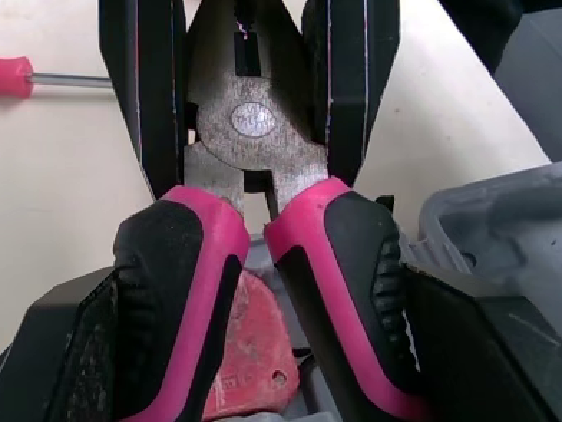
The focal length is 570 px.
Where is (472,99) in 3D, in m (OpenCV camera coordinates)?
(0.090, -0.053, 0.282)

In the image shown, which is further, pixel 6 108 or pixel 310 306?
pixel 6 108

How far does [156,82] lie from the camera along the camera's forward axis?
0.102m

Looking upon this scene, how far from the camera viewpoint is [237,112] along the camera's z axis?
0.354 feet

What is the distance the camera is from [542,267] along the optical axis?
0.697 feet

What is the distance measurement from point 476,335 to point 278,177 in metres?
0.044

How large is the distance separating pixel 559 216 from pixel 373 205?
0.527ft

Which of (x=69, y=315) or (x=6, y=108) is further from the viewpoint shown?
(x=6, y=108)

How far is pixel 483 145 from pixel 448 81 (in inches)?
1.82

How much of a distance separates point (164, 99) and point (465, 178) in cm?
17.8

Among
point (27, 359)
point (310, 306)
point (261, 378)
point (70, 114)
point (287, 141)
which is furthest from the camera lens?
point (70, 114)

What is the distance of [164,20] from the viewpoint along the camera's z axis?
0.104 metres

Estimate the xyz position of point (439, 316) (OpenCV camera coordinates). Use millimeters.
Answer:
(23, 16, 87)

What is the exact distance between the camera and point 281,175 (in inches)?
4.09

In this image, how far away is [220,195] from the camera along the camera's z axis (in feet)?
0.332

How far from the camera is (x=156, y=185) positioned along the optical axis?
10.2 cm

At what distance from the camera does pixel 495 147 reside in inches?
10.30

